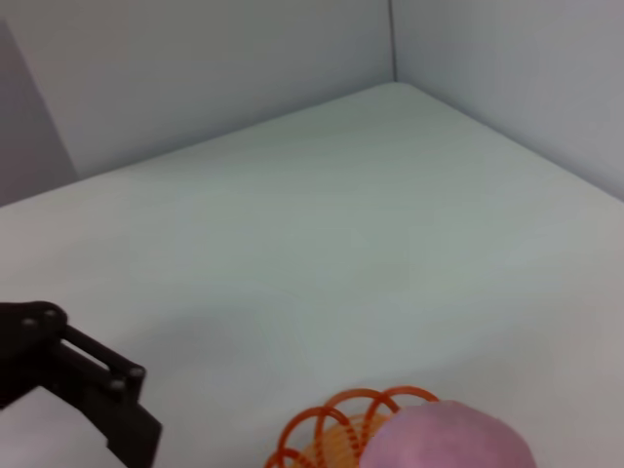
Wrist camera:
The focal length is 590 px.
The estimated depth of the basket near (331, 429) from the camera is 33.7 centimetres.
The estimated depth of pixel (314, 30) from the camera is 67.2 centimetres.
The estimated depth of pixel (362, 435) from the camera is 33.0 centimetres.
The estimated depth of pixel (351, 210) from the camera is 51.4 centimetres.
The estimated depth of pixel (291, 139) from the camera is 64.4 centimetres.
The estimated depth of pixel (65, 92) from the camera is 60.2 centimetres.
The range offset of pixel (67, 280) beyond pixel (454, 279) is 8.2 centimetres.
